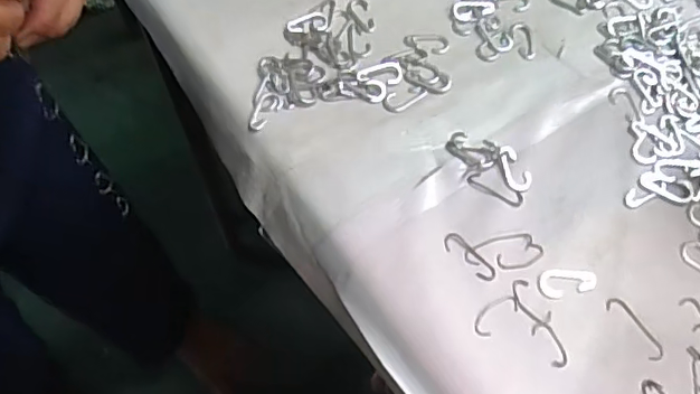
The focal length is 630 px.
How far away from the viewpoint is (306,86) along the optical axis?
49.0 centimetres

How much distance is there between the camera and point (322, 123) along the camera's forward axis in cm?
47.2

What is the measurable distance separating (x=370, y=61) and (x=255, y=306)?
745 mm

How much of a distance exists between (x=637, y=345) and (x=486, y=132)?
0.18 meters

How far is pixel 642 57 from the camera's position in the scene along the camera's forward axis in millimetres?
500

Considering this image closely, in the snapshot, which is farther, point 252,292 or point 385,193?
point 252,292

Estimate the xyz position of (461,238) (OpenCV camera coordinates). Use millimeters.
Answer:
(75, 28, 424)

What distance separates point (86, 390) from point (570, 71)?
0.98 meters

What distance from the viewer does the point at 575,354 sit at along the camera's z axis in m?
0.39

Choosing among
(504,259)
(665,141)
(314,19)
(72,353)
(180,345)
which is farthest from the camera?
(180,345)

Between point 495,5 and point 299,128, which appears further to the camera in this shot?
point 495,5

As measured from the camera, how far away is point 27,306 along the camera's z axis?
2.730ft

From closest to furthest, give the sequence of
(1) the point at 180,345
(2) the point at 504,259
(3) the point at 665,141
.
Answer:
(2) the point at 504,259, (3) the point at 665,141, (1) the point at 180,345

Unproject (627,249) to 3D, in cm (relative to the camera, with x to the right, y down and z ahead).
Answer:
(18.8, 3.5, 42.3)

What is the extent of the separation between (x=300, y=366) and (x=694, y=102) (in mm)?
846

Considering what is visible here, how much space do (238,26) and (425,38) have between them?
0.15 m

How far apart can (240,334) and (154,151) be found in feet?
2.12

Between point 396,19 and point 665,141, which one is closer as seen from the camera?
point 665,141

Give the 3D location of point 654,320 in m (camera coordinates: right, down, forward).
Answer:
(0.194, 0.079, 0.398)

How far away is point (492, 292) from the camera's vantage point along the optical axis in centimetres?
40.7

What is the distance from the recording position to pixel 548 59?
19.87 inches

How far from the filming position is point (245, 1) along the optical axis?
529mm

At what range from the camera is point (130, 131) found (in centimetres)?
153.8
